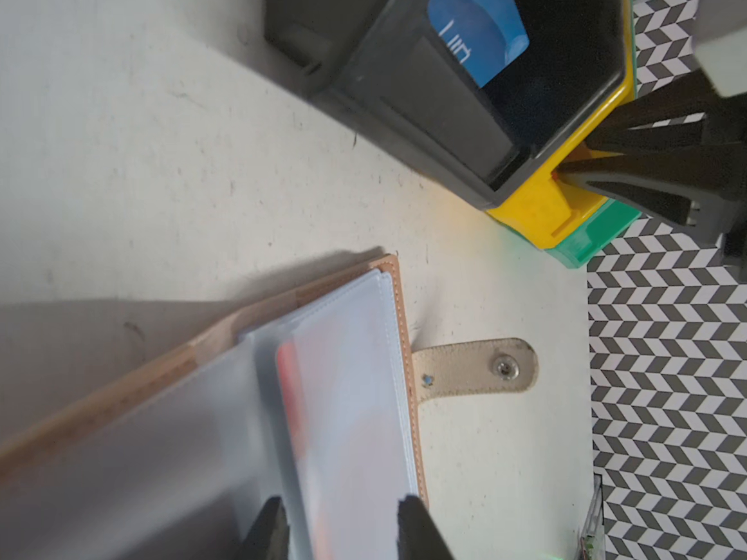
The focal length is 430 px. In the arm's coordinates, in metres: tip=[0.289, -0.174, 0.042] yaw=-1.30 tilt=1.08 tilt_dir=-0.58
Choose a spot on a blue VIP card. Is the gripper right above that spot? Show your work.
Blue VIP card: pixel (475, 16)
Going straight down, the gripper lands at: (247, 484)
Gap right in the picture ≈ 0.047 m
Gap up in the picture ≈ 0.127 m
Picture right, in the arm's axes = (cos(yaw), sin(yaw)) = (cos(-1.30), sin(-1.30)) = (0.267, -0.964)
Picture up, in the arm's axes = (-sin(yaw), cos(yaw)) = (0.964, 0.267)
Move = gap right × picture right + gap up × picture up = 0.047 × (0.267, -0.964) + 0.127 × (0.964, 0.267) = (0.135, -0.011) m
Target = tip + move = (0.289, -0.174) + (0.135, -0.011) = (0.424, -0.185) m
Distance to move = √(0.135² + (-0.011)²) = 0.135 m
Lined up (within 0.02 m)? 0.135 ≥ 0.02, so no
